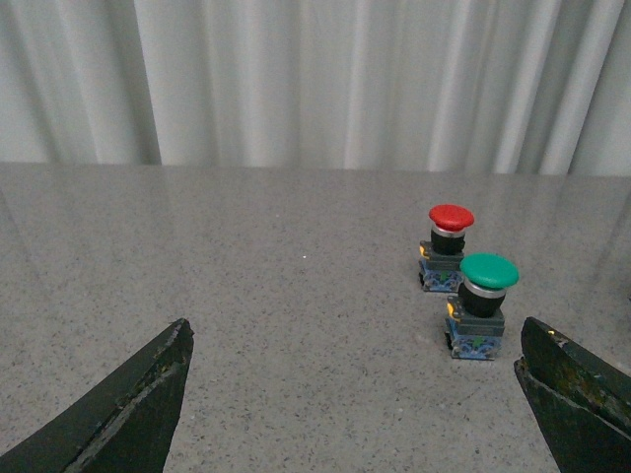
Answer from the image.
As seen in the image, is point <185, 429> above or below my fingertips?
below
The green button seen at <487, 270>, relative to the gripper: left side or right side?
right
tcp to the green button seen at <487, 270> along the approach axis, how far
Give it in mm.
137
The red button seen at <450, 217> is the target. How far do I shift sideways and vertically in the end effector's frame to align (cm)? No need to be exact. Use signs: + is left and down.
(-11, 8)
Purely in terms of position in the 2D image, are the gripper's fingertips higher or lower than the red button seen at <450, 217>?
lower
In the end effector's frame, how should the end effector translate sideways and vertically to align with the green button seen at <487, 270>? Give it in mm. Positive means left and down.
(-105, 76)
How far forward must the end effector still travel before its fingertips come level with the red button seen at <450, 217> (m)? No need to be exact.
0.22
